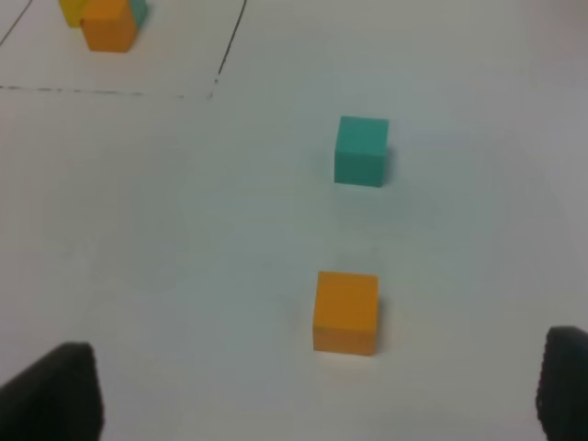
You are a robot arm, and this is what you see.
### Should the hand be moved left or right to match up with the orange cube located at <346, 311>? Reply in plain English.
In the photo, the orange cube located at <346, 311> is found to the right of the gripper.

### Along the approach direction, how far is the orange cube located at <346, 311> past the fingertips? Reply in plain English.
Only counting the approach direction, the orange cube located at <346, 311> is forward of the fingertip plane by 20.6 centimetres.

